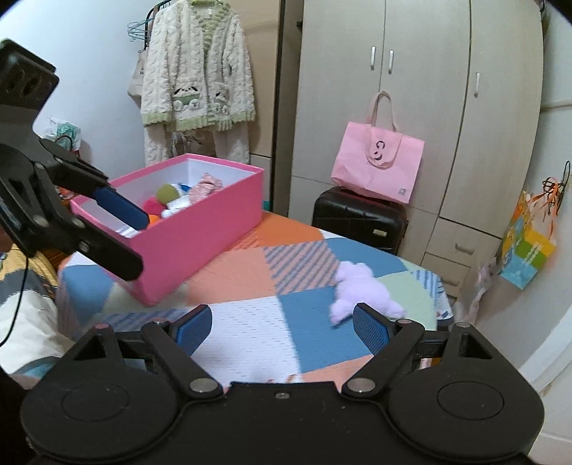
quick check: the point at (283, 250) or the point at (133, 122) closer to cam?
point at (283, 250)
Work out how far the pink box at (200, 232) is from the camera's viewpoint. (Unit: mm)
367
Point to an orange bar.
No orange bar visible.
Depth of the point at (303, 140) from the viewer, in mm?
1124
